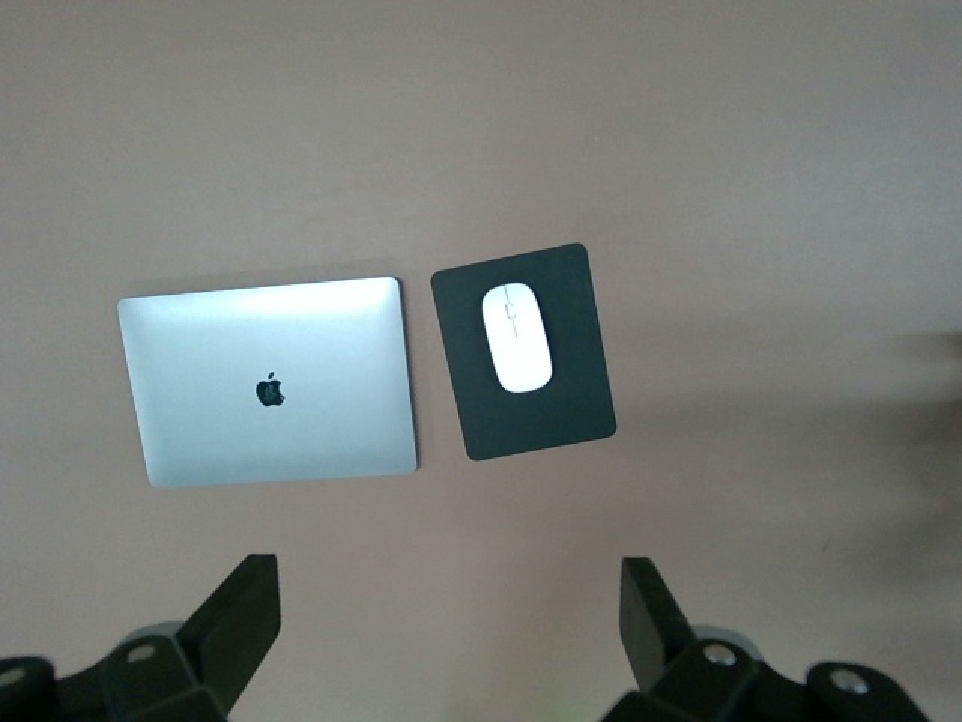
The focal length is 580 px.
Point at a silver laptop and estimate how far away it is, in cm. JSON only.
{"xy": [262, 384], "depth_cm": 62.4}
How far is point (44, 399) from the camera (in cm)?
64.5
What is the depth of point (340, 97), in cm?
58.4
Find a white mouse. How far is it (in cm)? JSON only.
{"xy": [508, 307], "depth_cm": 59.0}
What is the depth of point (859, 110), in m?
0.571
